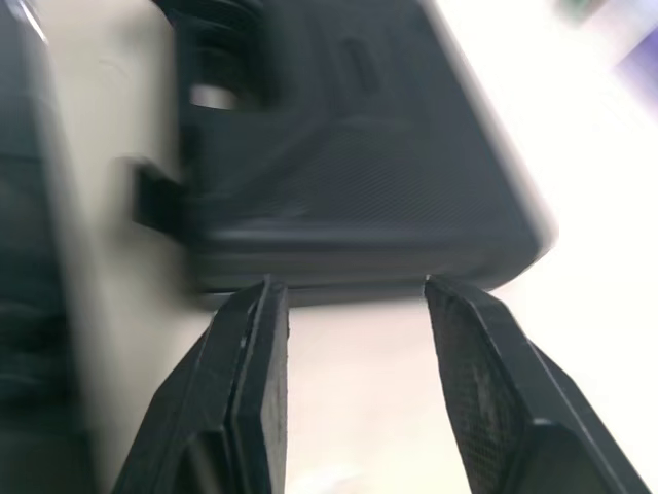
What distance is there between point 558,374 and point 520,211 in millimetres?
153

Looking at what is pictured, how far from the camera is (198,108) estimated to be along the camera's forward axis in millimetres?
159

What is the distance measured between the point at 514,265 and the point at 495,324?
14.7cm

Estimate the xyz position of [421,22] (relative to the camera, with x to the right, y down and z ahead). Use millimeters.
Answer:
(59, -143, 256)

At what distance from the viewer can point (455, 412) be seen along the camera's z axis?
79 millimetres

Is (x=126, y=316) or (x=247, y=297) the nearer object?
(x=247, y=297)

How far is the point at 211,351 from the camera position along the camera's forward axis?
65 mm

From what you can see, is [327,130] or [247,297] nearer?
[247,297]

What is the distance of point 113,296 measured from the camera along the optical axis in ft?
0.559

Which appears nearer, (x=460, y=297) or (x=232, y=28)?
(x=460, y=297)

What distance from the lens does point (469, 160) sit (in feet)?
0.660

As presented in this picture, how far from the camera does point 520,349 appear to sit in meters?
0.064

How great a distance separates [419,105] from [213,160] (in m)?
0.116

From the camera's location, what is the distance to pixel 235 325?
70 mm

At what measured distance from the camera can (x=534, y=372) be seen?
60 mm

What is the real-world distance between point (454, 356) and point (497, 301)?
0.014 metres

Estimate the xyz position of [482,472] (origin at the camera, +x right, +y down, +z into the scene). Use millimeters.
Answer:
(26, 38, 67)

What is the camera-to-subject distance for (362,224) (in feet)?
0.511

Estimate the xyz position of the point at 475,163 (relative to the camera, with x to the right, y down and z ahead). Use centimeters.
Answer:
(7.4, -4.2, 20.2)

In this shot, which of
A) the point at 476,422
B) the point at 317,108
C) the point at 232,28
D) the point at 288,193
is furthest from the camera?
the point at 232,28

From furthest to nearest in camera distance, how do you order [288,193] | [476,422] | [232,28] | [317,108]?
[232,28] → [317,108] → [288,193] → [476,422]

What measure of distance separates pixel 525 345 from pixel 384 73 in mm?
184
